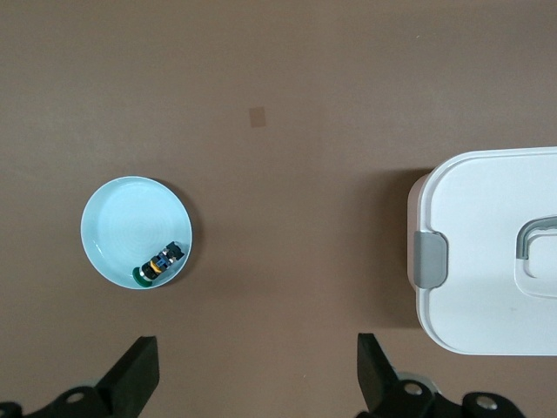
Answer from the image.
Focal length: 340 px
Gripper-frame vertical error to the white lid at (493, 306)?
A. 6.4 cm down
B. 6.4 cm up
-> A
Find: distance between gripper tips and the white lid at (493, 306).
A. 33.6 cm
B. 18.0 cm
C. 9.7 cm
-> A
